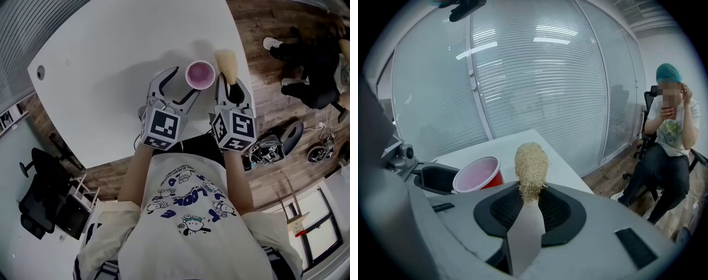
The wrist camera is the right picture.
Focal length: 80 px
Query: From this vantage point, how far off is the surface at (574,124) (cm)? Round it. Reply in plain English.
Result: Along the camera's viewing axis, the surface at (574,124) is 60 cm out.
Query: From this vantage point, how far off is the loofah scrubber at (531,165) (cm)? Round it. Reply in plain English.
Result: Along the camera's viewing axis, the loofah scrubber at (531,165) is 10 cm out.
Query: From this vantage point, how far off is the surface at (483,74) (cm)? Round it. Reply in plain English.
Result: Along the camera's viewing axis, the surface at (483,74) is 36 cm out.
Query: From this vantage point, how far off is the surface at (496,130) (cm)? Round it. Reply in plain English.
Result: Along the camera's viewing axis, the surface at (496,130) is 49 cm out.
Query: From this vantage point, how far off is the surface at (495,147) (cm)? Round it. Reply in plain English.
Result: Along the camera's viewing axis, the surface at (495,147) is 36 cm out.
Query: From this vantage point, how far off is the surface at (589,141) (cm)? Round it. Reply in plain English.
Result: Along the camera's viewing axis, the surface at (589,141) is 72 cm out.
